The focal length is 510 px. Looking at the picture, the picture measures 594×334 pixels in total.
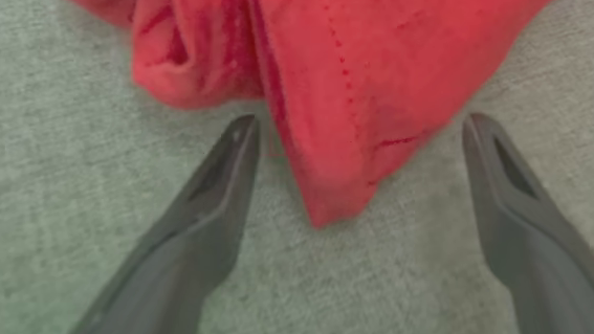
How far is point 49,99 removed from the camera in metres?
0.112

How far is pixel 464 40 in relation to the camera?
10.6cm

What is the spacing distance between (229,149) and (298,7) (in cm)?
2.9

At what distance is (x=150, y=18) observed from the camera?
3.87 inches

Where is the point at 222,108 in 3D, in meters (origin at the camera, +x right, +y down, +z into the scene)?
(-0.016, -0.013, 0.113)

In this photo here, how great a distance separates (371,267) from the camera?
0.101m

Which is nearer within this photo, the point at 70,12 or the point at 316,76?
the point at 316,76

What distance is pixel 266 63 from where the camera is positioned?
0.094m

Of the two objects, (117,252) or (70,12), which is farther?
(70,12)

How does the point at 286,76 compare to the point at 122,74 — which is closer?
the point at 286,76

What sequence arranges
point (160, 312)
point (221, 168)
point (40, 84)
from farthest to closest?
point (40, 84) → point (221, 168) → point (160, 312)

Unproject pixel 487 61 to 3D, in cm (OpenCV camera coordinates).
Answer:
(4.5, -2.5, 11.3)

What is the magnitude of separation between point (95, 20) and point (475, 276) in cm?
10.4

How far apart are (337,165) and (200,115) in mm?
36

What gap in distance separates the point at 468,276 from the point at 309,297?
0.033m

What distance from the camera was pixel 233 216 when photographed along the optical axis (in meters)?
0.089

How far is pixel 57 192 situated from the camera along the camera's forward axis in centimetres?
10.2

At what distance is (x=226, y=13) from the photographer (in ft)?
0.301

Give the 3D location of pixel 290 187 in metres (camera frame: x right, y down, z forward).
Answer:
(-0.001, 0.004, 0.107)

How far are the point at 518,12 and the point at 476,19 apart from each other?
0.054 ft

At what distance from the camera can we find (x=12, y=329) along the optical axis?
0.091 m

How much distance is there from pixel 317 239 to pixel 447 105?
40 mm

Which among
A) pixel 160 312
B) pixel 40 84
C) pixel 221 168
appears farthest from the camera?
pixel 40 84
